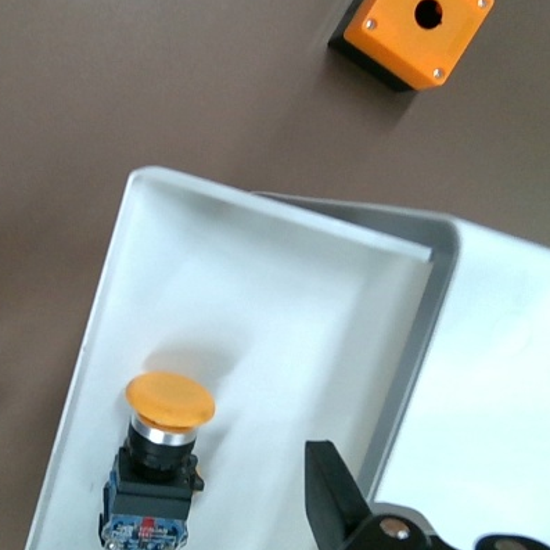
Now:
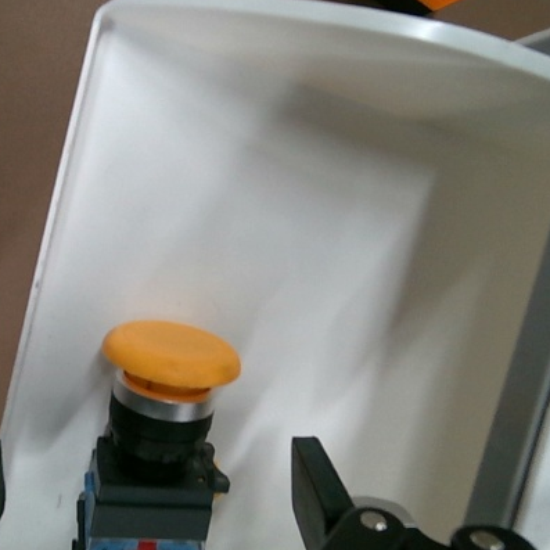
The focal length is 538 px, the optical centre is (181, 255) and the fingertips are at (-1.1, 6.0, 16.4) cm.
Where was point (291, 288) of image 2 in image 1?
[256, 354]
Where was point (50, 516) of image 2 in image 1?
[85, 496]
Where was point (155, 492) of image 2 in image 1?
[156, 487]
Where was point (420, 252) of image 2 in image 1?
[348, 333]
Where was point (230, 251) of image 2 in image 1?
[215, 329]
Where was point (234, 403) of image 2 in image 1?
[213, 429]
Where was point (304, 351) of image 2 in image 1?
[264, 395]
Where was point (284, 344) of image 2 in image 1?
[250, 390]
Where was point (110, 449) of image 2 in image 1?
[127, 457]
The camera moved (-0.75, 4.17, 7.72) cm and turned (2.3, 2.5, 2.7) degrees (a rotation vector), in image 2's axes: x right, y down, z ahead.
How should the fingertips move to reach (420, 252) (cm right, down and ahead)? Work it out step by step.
Match in image 1: (348, 333)
Lens distortion: small
Corrected for the turn = (348, 333) rotated by (-2.3, -2.5, -2.7) degrees = (328, 347)
Disparity in y = 347 - 252 = 95 px
Pixels from centre = 347 - 255 = 92 px
Depth = (focal length * move down - pixels from centre * move ahead) / disparity = (538 * 4.17 - 92 * 7.72) / 95 = (2243.46 - 710.24) / 95 = 1533.22 / 95 = 16.1 cm
Right of the camera = (x - centre x) * depth / focal length = (420 - 181) * 16.1 / 538 = 7.2 cm
Down from the camera = (y - centre y) * depth / focal length = (252 - 255) * 16.1 / 538 = -0.1 cm
From the fingertips = (right, down, depth) - fingertips = (7.2, -0.1, 16.1) - (-1.1, 6.0, 16.4) = (8.3, -6.1, -0.3) cm
If I closed now, would that point be between the fingertips? no
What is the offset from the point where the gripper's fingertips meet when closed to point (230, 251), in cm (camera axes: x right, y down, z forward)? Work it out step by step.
Match in image 1: (215, 329)
Lens distortion: small
Corrected for the turn = (215, 329) rotated by (-2.3, -2.5, -2.7) degrees = (196, 350)
Disparity in y = 350 - 251 = 99 px
Pixels from centre = 350 - 255 = 95 px
Depth = (focal length * move down - pixels from centre * move ahead) / disparity = (538 * 4.17 - 95 * 7.72) / 99 = (2243.46 - 733.4) / 99 = 1510.06 / 99 = 15.3 cm
Right of the camera = (x - centre x) * depth / focal length = (230 - 181) * 15.3 / 538 = 1.4 cm
Down from the camera = (y - centre y) * depth / focal length = (251 - 255) * 15.3 / 538 = -0.1 cm
From the fingertips = (right, down, depth) - fingertips = (1.4, -0.1, 15.3) - (-1.1, 6.0, 16.4) = (2.5, -6.1, -1.1) cm
If I closed now, would that point be between the fingertips? no
